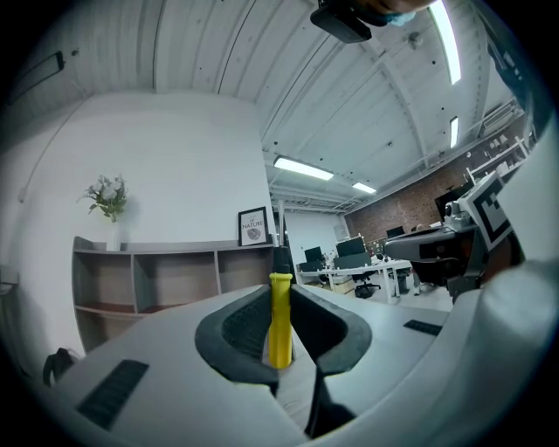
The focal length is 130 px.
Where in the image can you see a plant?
(109, 196)

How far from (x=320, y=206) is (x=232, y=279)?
15.241 feet

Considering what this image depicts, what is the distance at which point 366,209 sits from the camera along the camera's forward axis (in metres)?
4.818

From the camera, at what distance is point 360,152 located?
2.406 m

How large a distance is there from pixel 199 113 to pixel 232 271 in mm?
1266

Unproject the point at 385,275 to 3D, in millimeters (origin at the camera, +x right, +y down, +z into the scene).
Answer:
(1820, 938, 1778)

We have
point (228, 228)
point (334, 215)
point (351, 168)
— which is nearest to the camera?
point (228, 228)

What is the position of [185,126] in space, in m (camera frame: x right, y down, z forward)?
(-0.691, -0.702, 0.721)

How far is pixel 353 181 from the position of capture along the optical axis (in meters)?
3.519

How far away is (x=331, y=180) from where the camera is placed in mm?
3079

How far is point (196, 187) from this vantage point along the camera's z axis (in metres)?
0.651

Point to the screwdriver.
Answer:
[279,319]

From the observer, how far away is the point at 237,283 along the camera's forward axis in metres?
0.592

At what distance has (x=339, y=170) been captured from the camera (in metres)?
2.999

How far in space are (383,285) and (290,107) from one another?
166.27 inches

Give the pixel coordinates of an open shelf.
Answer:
[157, 279]

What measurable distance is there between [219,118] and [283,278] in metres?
1.333

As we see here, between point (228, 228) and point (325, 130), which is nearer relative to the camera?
point (228, 228)

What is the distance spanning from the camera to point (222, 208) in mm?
690

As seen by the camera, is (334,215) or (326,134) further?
(334,215)
